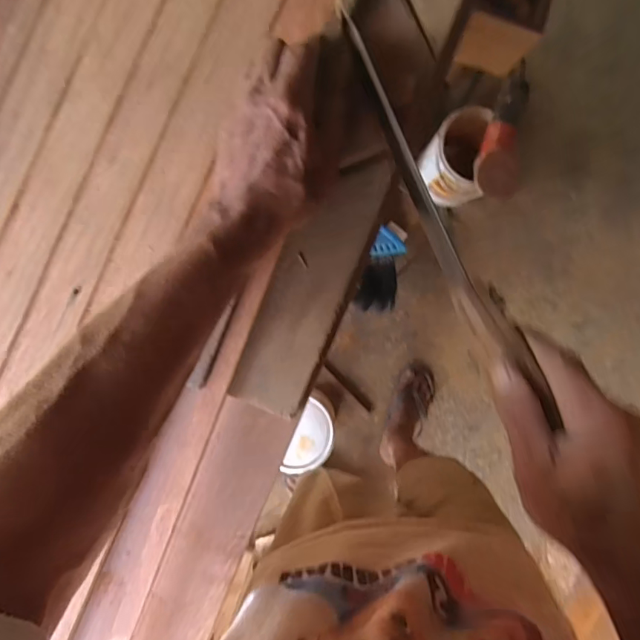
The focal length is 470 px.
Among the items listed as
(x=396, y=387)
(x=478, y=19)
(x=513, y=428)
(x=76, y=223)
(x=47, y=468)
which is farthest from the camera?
(x=396, y=387)

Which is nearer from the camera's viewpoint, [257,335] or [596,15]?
[257,335]

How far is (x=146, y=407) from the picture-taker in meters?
0.249

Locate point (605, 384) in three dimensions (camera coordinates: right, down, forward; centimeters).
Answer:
(74.6, 16.8, 123.1)

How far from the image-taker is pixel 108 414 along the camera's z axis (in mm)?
230

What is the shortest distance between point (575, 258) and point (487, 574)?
1042 millimetres

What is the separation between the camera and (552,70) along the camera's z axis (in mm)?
1362

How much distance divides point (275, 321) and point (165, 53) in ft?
0.870

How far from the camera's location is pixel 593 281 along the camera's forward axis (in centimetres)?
125.8

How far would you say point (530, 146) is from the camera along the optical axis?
4.103 feet

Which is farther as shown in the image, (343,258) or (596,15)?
(596,15)

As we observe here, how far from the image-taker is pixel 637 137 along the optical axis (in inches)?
51.07

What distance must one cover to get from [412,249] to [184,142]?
898 mm

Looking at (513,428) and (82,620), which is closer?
(513,428)

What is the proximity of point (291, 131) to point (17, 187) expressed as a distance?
0.898 feet

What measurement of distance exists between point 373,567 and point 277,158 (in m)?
0.344

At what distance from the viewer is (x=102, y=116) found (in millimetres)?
417

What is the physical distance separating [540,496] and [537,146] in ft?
3.966

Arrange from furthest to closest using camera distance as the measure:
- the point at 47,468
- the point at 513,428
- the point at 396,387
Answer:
the point at 396,387 → the point at 513,428 → the point at 47,468

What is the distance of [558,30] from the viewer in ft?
4.314

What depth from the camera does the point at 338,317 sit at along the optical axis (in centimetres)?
38.0

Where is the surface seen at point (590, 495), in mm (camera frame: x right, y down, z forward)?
(150, 97, 261)

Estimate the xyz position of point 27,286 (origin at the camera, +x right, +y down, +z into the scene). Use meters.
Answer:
(-0.256, -0.029, 0.413)
